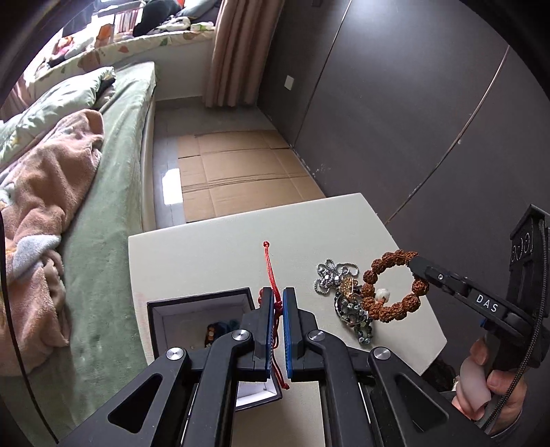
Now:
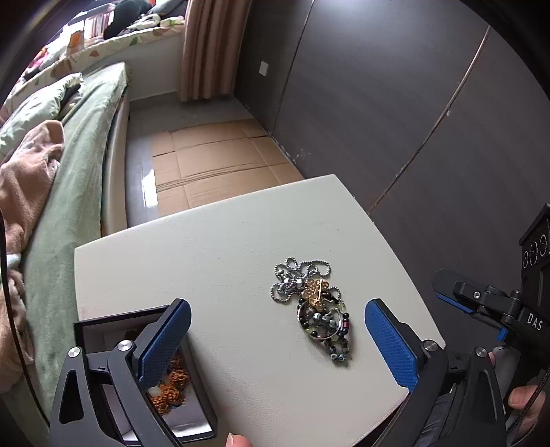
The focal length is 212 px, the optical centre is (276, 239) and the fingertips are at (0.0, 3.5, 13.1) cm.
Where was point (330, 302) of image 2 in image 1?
[359, 296]
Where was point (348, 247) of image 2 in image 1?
[372, 254]
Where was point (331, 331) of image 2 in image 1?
[359, 319]
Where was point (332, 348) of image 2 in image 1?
[360, 333]
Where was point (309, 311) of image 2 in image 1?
[344, 301]
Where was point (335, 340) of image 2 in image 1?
[363, 326]
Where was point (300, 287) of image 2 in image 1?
[337, 283]
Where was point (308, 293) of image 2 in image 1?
[344, 288]
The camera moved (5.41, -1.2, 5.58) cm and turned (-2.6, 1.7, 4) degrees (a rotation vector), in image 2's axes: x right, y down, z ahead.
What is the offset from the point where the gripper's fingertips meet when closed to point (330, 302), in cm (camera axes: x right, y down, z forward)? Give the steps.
Same point in image 1: (359, 296)
Lens distortion: too large to triangulate
Depth by eye ≈ 23.4 cm
Right of the camera ≈ 6.2 cm
Down from the camera ≈ 7.4 cm
Offset = (right, down, depth) − fingertips = (6.2, 7.4, 23.4) − (0.0, 3.5, 13.1) = (6.2, 3.9, 10.3) cm
Between the fingers? no
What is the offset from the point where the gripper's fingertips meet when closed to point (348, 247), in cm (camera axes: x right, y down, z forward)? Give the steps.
Same point in image 1: (372, 254)
Lens distortion: too large to triangulate
Depth by eye ≈ 29.0 cm
Right of the camera ≈ 10.3 cm
Down from the camera ≈ 1.2 cm
Offset = (right, down, depth) − fingertips = (10.3, 1.2, 29.0) − (0.0, 3.5, 13.1) = (10.3, -2.3, 15.9) cm
Between the fingers? no
